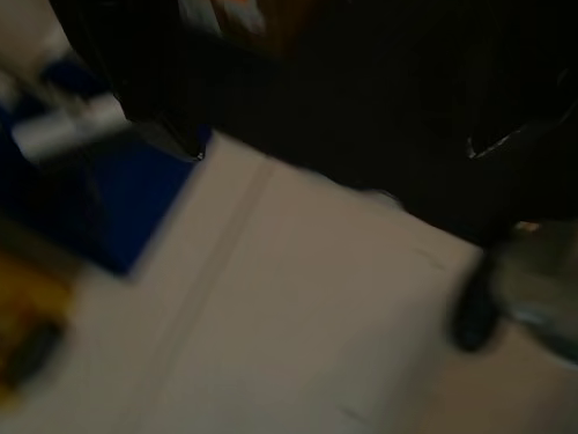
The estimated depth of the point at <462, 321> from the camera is 62 cm.
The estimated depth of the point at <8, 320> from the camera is 54 cm.
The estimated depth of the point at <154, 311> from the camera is 68 cm.
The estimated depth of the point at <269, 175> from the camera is 70 cm.
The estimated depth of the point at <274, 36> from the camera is 67 cm.
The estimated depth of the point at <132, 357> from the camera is 66 cm.
